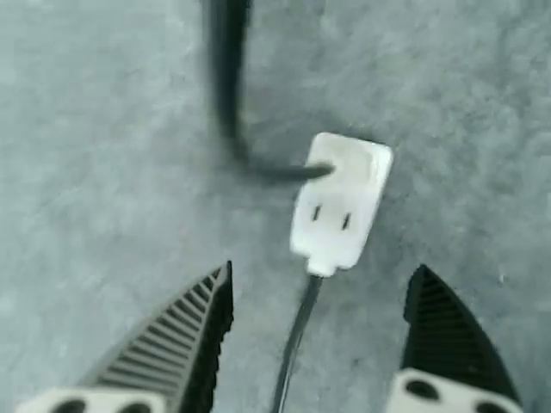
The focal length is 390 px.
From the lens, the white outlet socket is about 5.8 in away.
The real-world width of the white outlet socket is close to 1.2 in.
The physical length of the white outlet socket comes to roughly 2.3 in.
